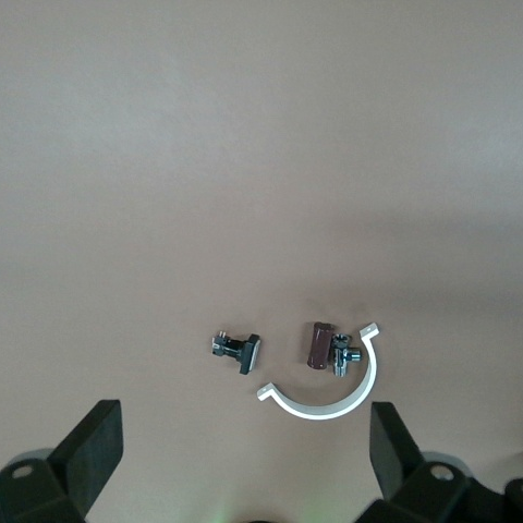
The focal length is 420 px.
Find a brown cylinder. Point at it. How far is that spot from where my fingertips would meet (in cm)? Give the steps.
Where the fingertips would meet: at (246, 425), depth: about 16.4 cm
Brown cylinder: at (324, 331), depth: about 58.2 cm
Ahead = object depth - fingertip depth = 58.2 - 16.4 = 41.8 cm
Right of the fingertips: about 8.1 cm
Down from the fingertips: about 2.8 cm
Straight-line distance = sqrt(ahead^2 + right^2 + down^2) = sqrt(41.8^2 + 8.1^2 + 2.8^2) = 42.7 cm
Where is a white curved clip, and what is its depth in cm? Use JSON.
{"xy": [345, 405], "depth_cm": 61.3}
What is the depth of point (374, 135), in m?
0.544
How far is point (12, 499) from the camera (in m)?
0.097
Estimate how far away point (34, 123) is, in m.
0.551
